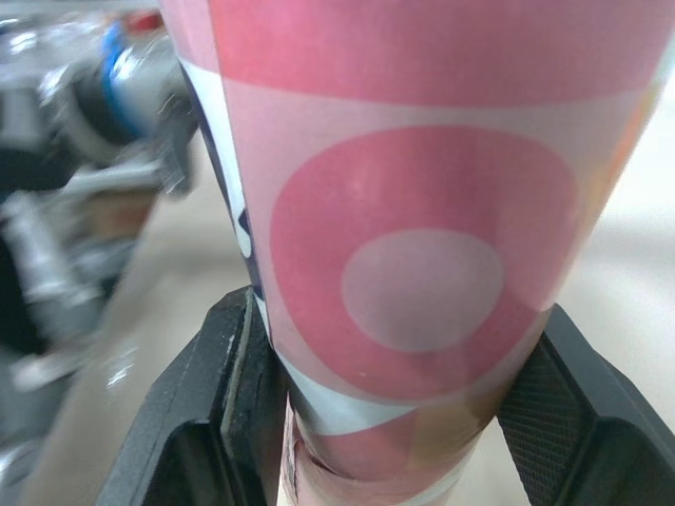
Prompt: Say the depth of point [306, 451]. Measure in centimetres.
Response: Around 7.8 centimetres

Prompt: Report the depth value at point [74, 143]. Measure in centimetres.
Response: Around 27.2 centimetres

Prompt: Find the distance between point [224, 332] and the camera. Measure in centimetres.
Response: Around 6.7 centimetres

Prompt: Next: point [430, 466] or point [496, 79], which is closer to the camera?
Response: Point [496, 79]

Prompt: What's the range from the camera to point [501, 416]? Measure in centimetres.
Response: Around 7.4 centimetres

